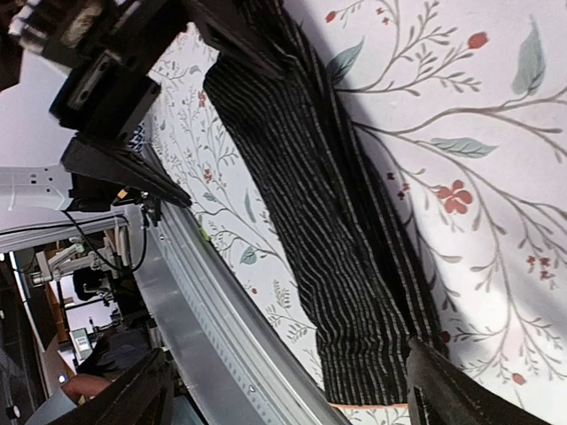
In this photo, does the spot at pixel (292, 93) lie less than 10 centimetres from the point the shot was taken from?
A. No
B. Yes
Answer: A. No
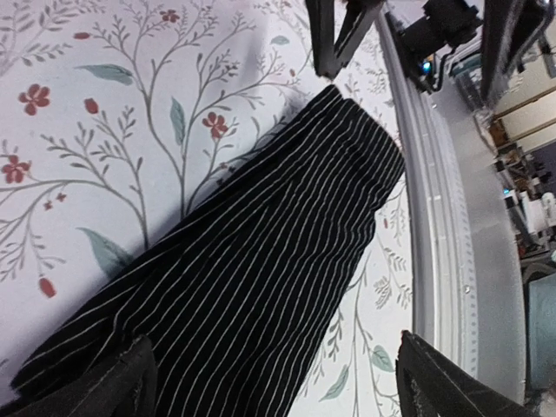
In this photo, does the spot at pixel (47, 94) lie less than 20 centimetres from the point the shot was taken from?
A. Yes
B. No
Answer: A. Yes
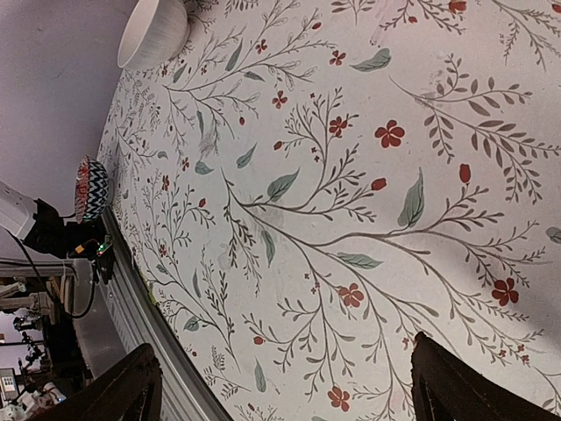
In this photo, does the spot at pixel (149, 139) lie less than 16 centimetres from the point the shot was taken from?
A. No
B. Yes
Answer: A. No
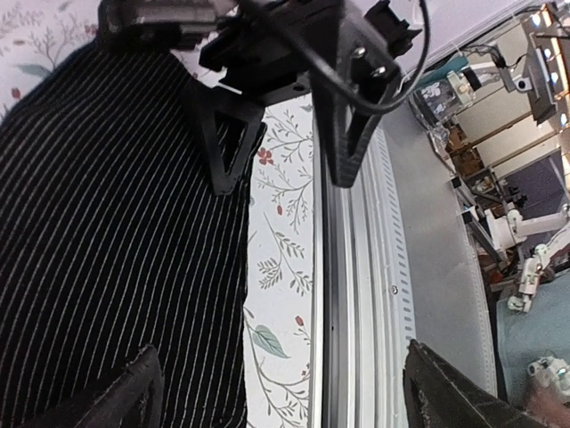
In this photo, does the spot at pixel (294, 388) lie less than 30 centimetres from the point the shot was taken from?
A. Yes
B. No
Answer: A. Yes
